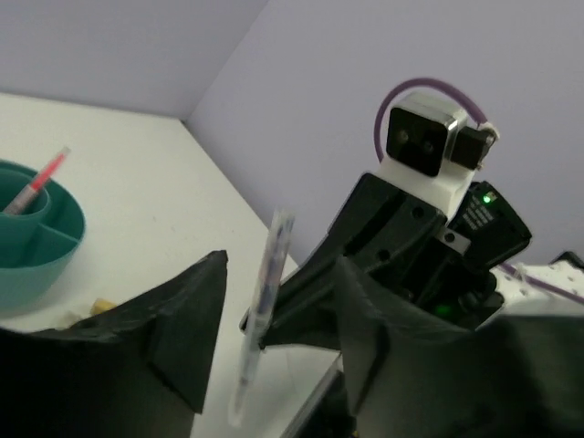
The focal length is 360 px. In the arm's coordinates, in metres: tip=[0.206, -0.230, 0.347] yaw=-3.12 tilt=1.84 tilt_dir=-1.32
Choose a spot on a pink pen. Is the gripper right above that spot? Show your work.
Pink pen: at (27, 195)
Where the gripper would land: (277, 262)
Error right in the image ≈ -0.161 m
Error up in the image ≈ 0.202 m
Image right, in the arm's axes = (cos(yaw), sin(yaw)) = (cos(-3.12), sin(-3.12)) = (-1.000, -0.022)
Image up, in the arm's axes = (-sin(yaw), cos(yaw)) = (0.022, -1.000)
Move = error right × image right + error up × image up = -0.161 × (-1.000, -0.022) + 0.202 × (0.022, -1.000) = (0.165, -0.198) m
New position = tip + move = (0.206, -0.230) + (0.165, -0.198) = (0.371, -0.428) m
Distance to move = √(0.165² + (-0.198)²) = 0.258 m
Lined up (within 0.02 m)? 0.258 ≥ 0.02, so no
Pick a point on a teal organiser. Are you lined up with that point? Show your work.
Teal organiser: at (41, 237)
Where the gripper would land: (277, 262)
Error right in the image ≈ -0.129 m
Error up in the image ≈ 0.190 m
Image right, in the arm's axes = (cos(yaw), sin(yaw)) = (cos(-3.12), sin(-3.12)) = (-1.000, -0.022)
Image up, in the arm's axes = (-sin(yaw), cos(yaw)) = (0.022, -1.000)
Move = error right × image right + error up × image up = -0.129 × (-1.000, -0.022) + 0.190 × (0.022, -1.000) = (0.133, -0.187) m
New position = tip + move = (0.206, -0.230) + (0.133, -0.187) = (0.339, -0.417) m
Distance to move = √(0.133² + (-0.187)²) = 0.229 m
Lined up (within 0.02 m)? 0.229 ≥ 0.02, so no
